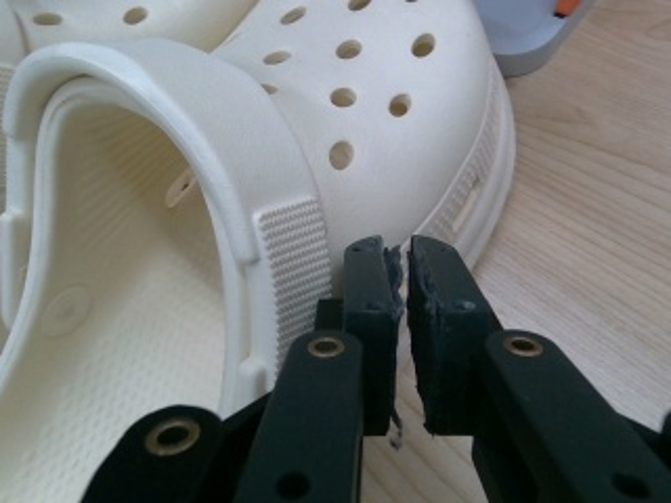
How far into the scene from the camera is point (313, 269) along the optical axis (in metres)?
0.087

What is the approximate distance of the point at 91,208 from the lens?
11.4 cm

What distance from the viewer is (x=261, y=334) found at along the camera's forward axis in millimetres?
85

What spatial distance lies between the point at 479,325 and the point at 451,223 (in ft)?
0.189

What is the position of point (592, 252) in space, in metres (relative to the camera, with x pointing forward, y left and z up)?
(0.156, -0.091, 0.000)

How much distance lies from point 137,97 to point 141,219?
0.065m

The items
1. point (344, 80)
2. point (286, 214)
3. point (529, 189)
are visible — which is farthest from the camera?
point (529, 189)

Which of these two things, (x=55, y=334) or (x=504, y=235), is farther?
(x=504, y=235)

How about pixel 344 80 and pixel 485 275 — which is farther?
pixel 485 275

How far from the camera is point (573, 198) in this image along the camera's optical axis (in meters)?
0.166

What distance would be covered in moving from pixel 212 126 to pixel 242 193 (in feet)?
0.042

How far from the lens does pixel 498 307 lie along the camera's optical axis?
0.511ft

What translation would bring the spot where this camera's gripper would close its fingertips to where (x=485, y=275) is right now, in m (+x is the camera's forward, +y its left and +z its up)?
(0.050, -0.039, -0.002)

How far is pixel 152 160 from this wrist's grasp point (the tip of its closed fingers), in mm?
70

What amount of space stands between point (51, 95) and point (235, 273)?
0.050 metres

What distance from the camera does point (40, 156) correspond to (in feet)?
0.316

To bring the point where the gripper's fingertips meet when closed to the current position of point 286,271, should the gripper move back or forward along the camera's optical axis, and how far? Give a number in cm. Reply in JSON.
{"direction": "back", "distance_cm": 2.9}

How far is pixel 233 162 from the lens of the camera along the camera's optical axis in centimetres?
7.8

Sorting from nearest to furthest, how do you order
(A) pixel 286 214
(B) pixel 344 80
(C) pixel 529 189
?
1. (A) pixel 286 214
2. (B) pixel 344 80
3. (C) pixel 529 189

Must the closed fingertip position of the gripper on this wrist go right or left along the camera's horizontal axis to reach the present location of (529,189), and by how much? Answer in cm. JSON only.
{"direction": "right", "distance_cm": 6.0}

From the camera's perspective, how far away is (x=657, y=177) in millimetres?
161

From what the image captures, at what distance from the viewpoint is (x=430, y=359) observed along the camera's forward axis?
77 mm

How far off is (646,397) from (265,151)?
13.6 centimetres

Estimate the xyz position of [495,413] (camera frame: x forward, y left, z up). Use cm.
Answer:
(6.7, -2.4, -2.5)

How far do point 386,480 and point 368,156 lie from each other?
0.103 m

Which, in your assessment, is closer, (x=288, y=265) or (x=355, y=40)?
(x=288, y=265)

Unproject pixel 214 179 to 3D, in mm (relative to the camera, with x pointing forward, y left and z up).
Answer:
(77, 20, 12)
